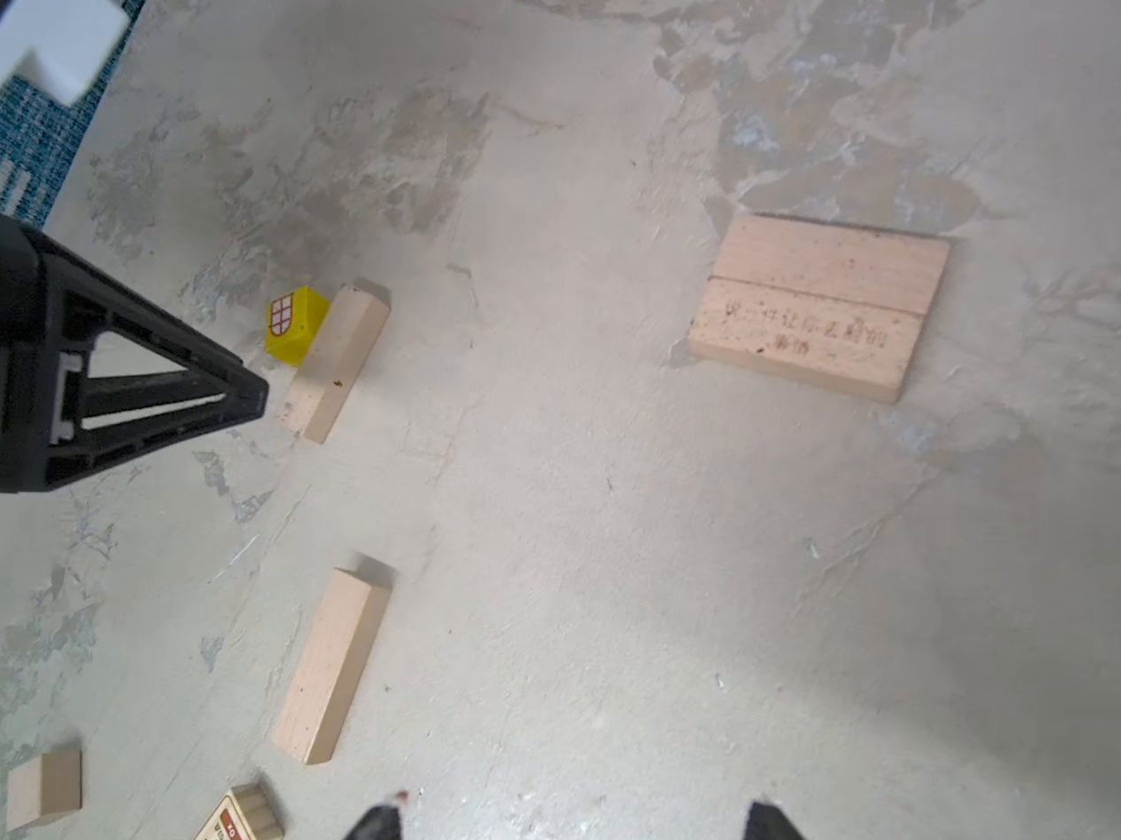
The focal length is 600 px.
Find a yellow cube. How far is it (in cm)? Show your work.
Location: (294, 315)
Edges: (274, 356), (308, 287)
Apparent span = √((308 − 274)² + (356 − 287)²) = 77 px
Physical span ≈ 3.8 cm
Depth = focal length × physical span / apparent span = 600 × 3.8 / 77 = 29.6 cm
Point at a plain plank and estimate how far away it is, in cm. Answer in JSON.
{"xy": [354, 604], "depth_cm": 26.1}
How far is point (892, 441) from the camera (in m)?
0.20
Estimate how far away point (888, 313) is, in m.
0.20
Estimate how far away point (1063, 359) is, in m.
0.19
